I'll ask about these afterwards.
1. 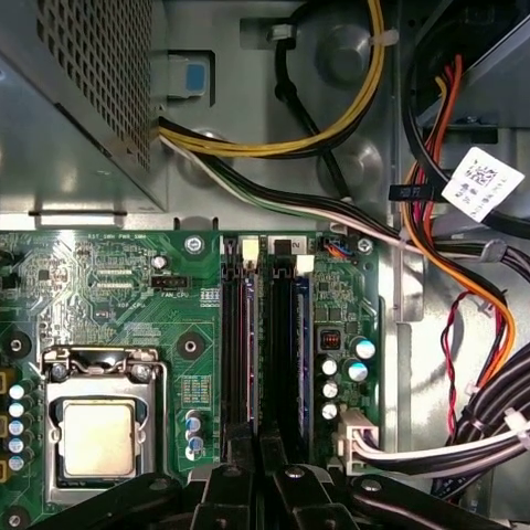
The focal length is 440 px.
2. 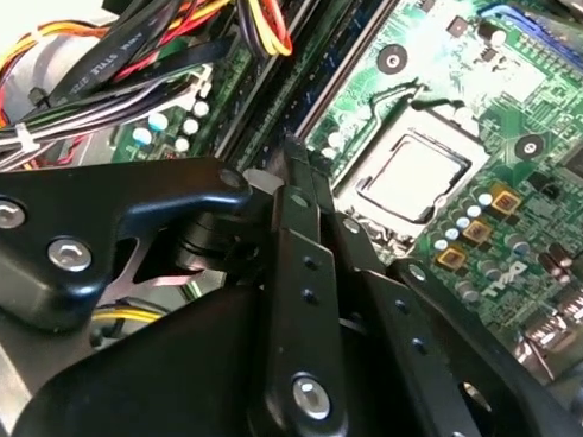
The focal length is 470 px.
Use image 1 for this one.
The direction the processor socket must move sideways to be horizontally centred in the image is right.
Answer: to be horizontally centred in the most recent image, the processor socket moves left.
